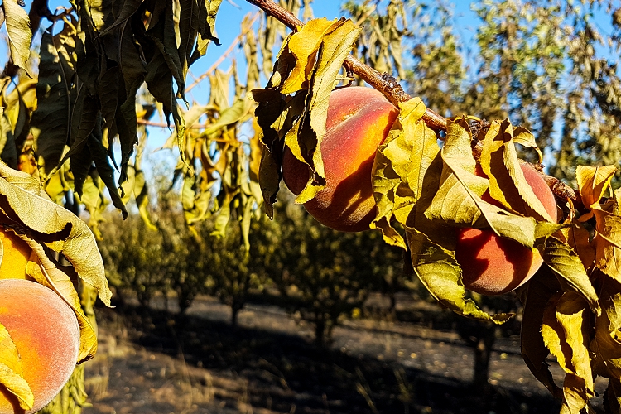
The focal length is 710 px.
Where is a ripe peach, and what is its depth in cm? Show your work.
Position in the image: (346, 159)
Edge pixels: (326, 225), (366, 88)
Span in pixels = √((366 - 326)² + (225 - 88)²) = 143 px
Real span ≈ 8.0 cm
Depth = focal length · real span / span in pixels = 710 · 8.0 / 143 = 39.7 cm
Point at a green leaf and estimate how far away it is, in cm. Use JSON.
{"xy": [16, 26], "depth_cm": 37.2}
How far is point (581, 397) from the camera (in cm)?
38.0
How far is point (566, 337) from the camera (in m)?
0.378
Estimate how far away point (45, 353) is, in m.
0.363
